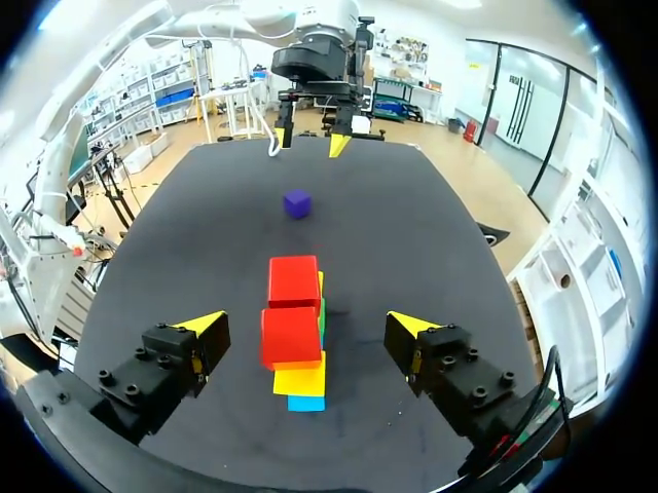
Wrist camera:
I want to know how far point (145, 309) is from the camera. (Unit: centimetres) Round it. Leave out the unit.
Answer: 21
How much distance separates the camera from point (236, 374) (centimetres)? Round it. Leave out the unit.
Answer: 18
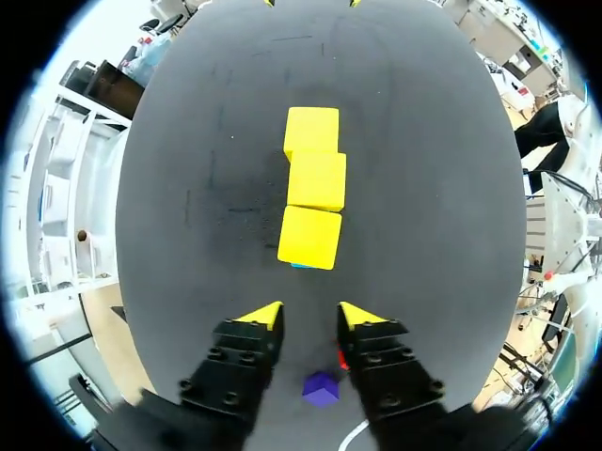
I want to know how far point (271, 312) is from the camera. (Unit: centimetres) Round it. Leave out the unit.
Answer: 10
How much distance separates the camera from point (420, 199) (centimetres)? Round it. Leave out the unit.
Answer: 19
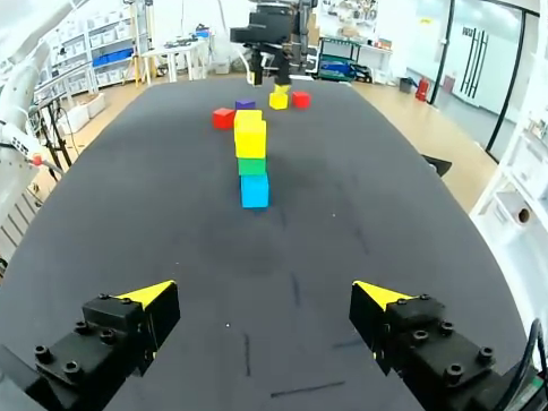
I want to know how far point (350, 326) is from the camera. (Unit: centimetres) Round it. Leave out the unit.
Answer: 18
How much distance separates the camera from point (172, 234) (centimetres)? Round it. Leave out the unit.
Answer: 24
